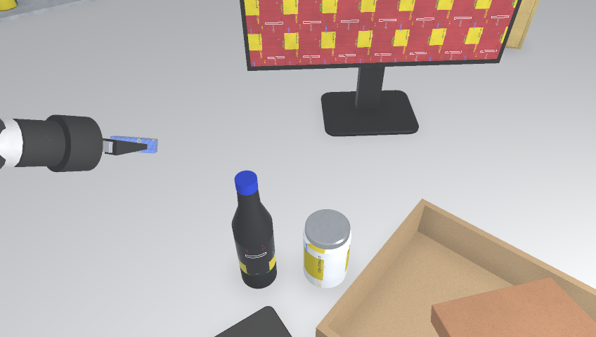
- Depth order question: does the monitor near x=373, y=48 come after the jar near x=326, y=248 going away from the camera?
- Yes
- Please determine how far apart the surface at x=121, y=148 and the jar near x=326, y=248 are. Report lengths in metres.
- 0.344 meters
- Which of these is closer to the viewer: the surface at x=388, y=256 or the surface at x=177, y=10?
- The surface at x=388, y=256
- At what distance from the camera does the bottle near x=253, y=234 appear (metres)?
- 0.595 meters
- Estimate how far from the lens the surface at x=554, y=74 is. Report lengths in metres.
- 1.147 meters
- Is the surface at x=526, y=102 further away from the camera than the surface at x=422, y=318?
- Yes
